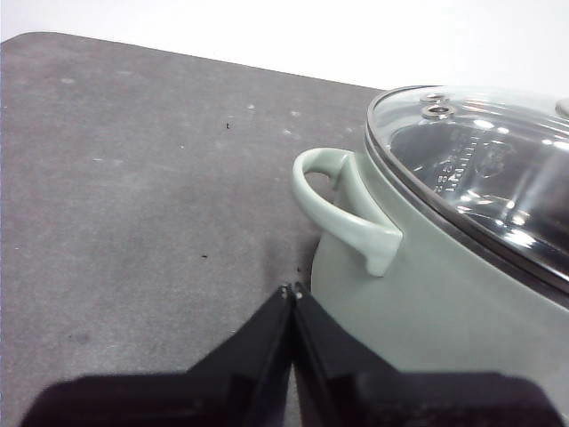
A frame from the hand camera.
Q1. Has the surface at (150,16) got more than 50 inches of space between it and the camera?
A1. no

Q2. Give me the range from the camera to the surface at (261,329). Measure in inches. Leave out the unit.
A2. 3.8

Q3. Please give distance of the surface at (261,329) from the surface at (150,16). Measure in inches. Leave out the unit.
A3. 28.3

